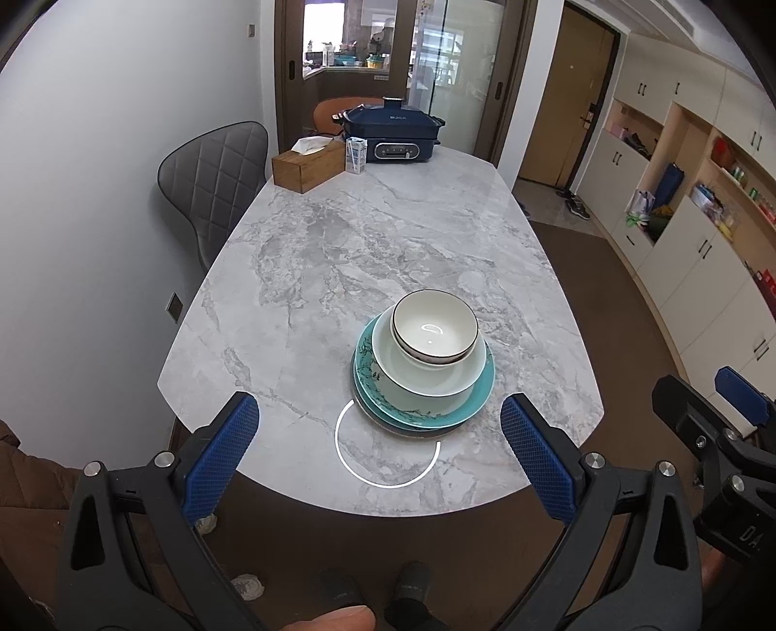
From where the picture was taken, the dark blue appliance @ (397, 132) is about 872 millimeters away.
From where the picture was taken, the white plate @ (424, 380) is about 381 millimeters away.
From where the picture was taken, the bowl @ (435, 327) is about 408 millimeters away.
